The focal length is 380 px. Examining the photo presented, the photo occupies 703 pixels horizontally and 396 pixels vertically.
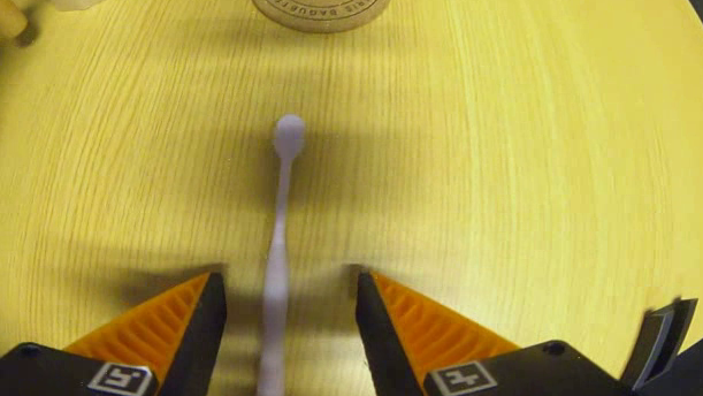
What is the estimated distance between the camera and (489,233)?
0.639ft

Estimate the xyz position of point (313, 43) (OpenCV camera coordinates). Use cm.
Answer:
(-2.1, -10.6, 20.5)

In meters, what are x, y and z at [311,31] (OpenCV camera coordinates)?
(-0.022, -0.115, 0.205)

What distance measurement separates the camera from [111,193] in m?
0.177

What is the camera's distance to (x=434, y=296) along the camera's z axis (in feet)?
0.614

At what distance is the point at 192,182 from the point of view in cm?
18.4

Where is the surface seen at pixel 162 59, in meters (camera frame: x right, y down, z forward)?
(-0.117, -0.096, 0.193)

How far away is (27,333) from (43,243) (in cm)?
7.6

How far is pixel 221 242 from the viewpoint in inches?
7.14

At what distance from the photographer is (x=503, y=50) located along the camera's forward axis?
0.711 feet

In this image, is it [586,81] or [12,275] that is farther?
[586,81]

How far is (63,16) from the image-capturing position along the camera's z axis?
18.8 centimetres

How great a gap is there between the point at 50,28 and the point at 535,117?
1.197 feet

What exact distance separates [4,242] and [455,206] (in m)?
0.281

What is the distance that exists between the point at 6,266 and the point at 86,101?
5.62 inches

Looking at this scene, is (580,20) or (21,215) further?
(580,20)

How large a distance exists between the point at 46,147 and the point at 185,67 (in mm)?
114

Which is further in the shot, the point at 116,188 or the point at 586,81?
the point at 586,81

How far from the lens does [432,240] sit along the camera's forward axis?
0.192m

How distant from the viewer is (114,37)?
0.626 ft

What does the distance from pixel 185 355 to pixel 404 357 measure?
6.6 cm
